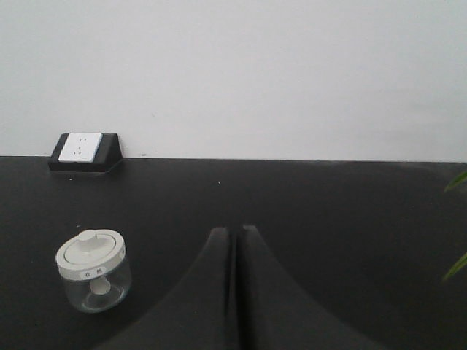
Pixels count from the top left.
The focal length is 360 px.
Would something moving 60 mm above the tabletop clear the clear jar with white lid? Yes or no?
no
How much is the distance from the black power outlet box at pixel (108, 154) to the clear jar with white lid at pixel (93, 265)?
477 mm
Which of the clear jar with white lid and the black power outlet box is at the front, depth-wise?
the clear jar with white lid
